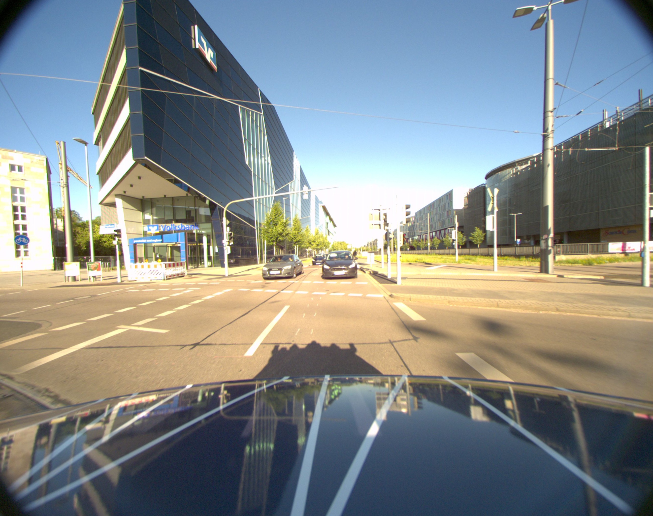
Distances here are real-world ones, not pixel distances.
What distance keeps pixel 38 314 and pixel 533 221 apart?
77871 mm

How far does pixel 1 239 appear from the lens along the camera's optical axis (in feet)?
93.2

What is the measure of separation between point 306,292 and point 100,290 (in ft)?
34.8

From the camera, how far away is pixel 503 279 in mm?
7986

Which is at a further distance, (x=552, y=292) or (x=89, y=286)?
(x=89, y=286)

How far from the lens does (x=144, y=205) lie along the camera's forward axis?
88.2ft

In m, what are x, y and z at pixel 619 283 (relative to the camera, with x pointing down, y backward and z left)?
(0.70, -6.90, -8.79)

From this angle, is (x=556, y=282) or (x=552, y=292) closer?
(x=552, y=292)

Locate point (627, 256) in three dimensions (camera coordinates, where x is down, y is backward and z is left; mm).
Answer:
(-283, -15739, -20601)

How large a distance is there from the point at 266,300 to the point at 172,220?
2492 centimetres

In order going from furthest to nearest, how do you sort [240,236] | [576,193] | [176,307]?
[576,193] → [240,236] → [176,307]

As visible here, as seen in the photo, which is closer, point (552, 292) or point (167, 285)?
point (552, 292)

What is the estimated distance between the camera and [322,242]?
6343 cm

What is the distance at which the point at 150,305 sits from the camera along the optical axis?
7.58m

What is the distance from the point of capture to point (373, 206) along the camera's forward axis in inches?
656

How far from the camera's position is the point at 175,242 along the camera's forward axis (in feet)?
86.2

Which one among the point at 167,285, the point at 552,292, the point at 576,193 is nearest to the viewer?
the point at 552,292

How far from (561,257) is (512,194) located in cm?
6006

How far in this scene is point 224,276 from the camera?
646 inches

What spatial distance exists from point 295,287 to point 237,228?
61.5ft

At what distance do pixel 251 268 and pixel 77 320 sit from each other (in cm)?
1686

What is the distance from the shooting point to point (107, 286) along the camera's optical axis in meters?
12.3

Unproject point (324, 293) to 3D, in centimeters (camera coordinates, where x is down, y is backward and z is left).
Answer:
(123, -852, 13)
